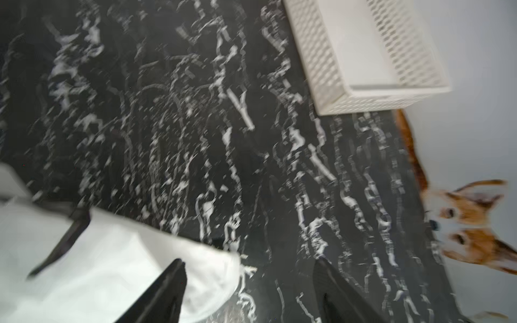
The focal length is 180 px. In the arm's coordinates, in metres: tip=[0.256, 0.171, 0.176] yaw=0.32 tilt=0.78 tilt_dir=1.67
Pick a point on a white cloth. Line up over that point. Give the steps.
White cloth: at (87, 288)
Spot straight below the gripper: (226, 238)
Error right in the image ~ -0.147 m
Error up in the image ~ -0.044 m
Image right, in the arm's axes = (cos(yaw), sin(yaw)) = (cos(0.32), sin(0.32)) = (0.949, 0.315)
Image up, in the arm's axes = (-sin(yaw), cos(yaw)) = (-0.315, 0.949)
Move = error right * image right + error up * image up = -0.147 * (0.949, 0.315) + (-0.044) * (-0.315, 0.949) = (-0.126, -0.088) m
Goal = tip + move = (0.256, 0.171) + (-0.126, -0.088) = (0.130, 0.083) m
Distance to move = sqrt((-0.126)**2 + (-0.088)**2) = 0.154 m
Lined up already (within 0.02 m)? 0.154 >= 0.02, so no
